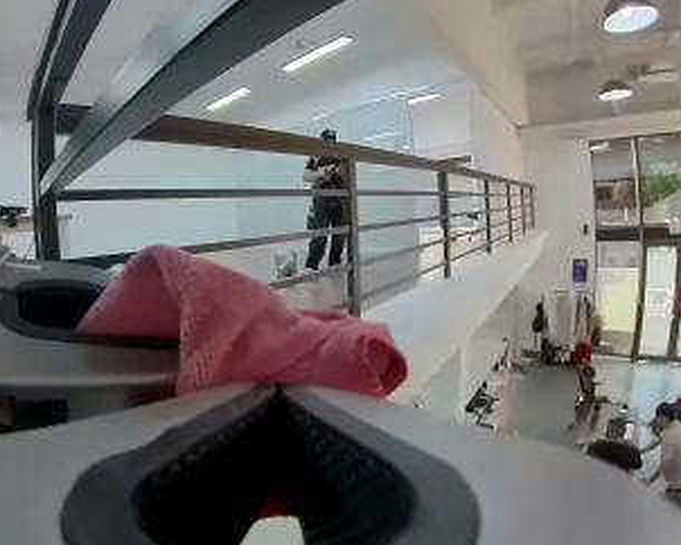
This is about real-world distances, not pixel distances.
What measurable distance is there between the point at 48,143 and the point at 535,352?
25.321 feet

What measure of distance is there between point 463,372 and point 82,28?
2.72 metres

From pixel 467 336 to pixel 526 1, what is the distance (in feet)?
13.06

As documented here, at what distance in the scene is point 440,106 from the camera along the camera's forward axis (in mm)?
4466

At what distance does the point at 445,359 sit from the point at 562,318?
5.24 m

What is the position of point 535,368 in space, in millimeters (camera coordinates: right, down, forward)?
(3629, 1824, 6111)

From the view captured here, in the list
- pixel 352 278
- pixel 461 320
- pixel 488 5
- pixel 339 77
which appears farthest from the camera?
pixel 339 77

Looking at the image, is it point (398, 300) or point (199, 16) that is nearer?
point (199, 16)

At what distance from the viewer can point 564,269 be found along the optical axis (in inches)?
239.19

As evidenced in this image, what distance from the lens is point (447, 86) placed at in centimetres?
431.8

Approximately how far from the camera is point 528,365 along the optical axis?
20.532ft

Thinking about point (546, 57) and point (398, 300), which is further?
point (546, 57)

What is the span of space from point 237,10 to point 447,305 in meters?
2.21

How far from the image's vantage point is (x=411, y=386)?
167.8 cm

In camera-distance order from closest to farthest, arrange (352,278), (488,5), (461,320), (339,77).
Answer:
(352,278) < (461,320) < (488,5) < (339,77)

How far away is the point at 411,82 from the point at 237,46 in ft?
17.42

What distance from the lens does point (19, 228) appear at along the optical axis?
3.807 ft

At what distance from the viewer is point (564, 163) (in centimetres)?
576.8

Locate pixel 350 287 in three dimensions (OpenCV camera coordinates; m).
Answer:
(0.048, 0.068, 1.599)

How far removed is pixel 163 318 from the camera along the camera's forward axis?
93mm

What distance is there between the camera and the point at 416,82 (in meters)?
4.53

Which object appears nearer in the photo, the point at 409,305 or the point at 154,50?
the point at 154,50

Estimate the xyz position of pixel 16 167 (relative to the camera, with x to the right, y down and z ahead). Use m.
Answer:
(-5.167, -1.551, 3.820)
